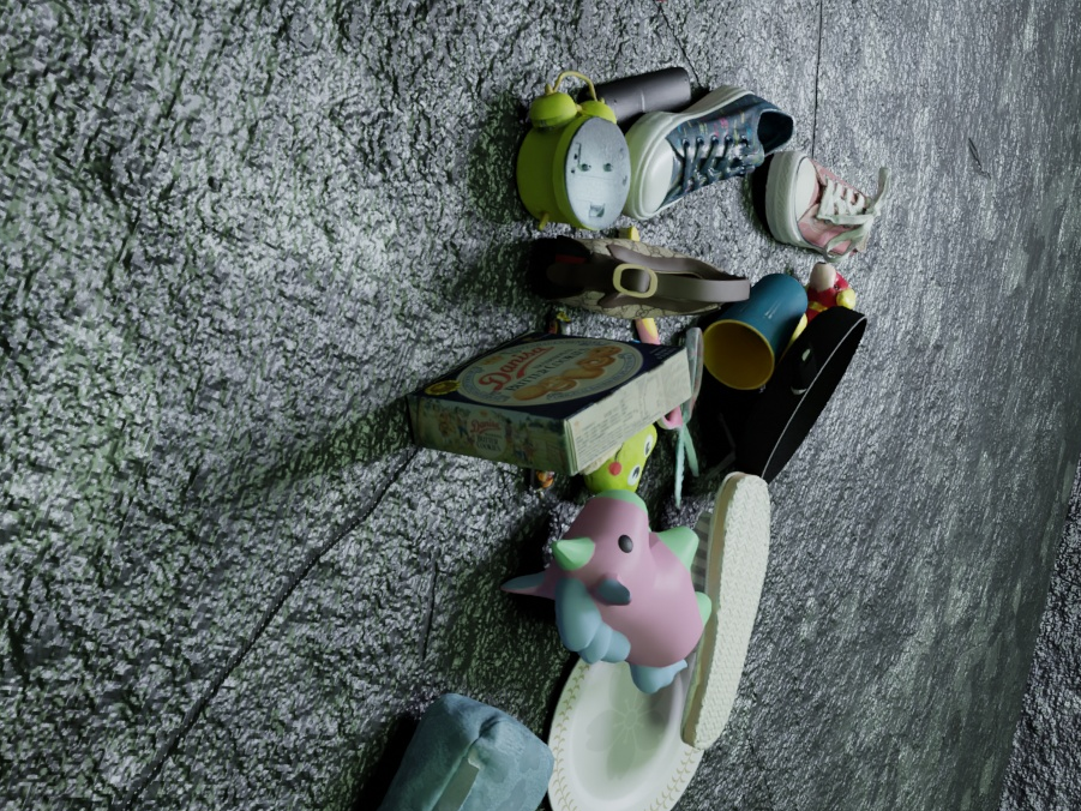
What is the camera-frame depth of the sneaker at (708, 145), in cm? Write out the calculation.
Edge pixels: (624, 204), (794, 127)
Real size across the view: about 15.9 cm
Size in pixels = sqrt((794 - 624)^2 + (204 - 127)^2) = 187 px
Focal length: about 1100 px
Distance = focal length * real size / size in pixels = 1100 * 15.9 / 187 = 93.5 cm
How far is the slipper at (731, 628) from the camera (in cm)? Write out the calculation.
Edge pixels: (744, 472), (707, 749)
Real size across the view: about 27.0 cm
Size in pixels = sqrt((744 - 707)^2 + (749 - 472)^2) = 279 px
Distance = focal length * real size / size in pixels = 1100 * 27.0 / 279 = 106.5 cm
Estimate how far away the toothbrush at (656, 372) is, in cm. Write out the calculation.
Edge pixels: (657, 345), (657, 418)
Real size across the view: about 6.6 cm
Size in pixels = 418 - 345 = 73 px
Distance = focal length * real size / size in pixels = 1100 * 6.6 / 73 = 99.5 cm
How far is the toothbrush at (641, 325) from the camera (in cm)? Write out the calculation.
Edge pixels: (626, 226), (649, 343)
Real size across the view: about 10.4 cm
Size in pixels = sqrt((649 - 626)^2 + (343 - 226)^2) = 119 px
Distance = focal length * real size / size in pixels = 1100 * 10.4 / 119 = 96.1 cm
